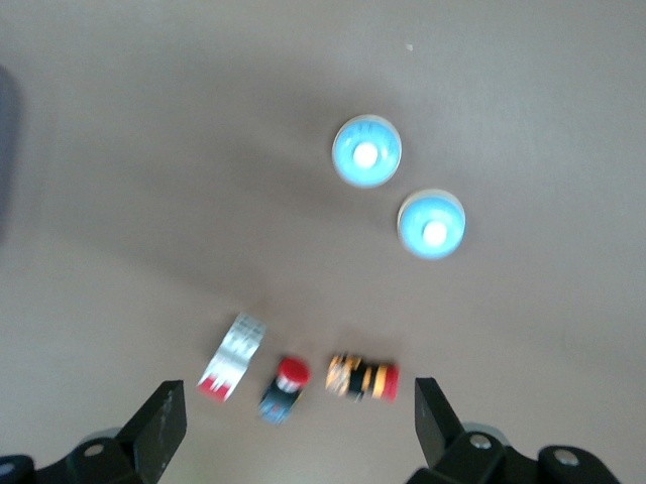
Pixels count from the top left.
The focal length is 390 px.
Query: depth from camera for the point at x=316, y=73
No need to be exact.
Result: 357 mm
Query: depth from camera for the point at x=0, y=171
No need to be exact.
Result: 438 mm
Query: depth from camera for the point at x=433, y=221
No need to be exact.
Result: 349 mm
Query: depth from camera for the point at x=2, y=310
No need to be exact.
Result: 506 mm
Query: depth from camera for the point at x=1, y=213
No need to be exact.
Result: 456 mm
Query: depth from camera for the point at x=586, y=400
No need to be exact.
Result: 424 mm
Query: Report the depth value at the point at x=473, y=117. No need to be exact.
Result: 350 mm
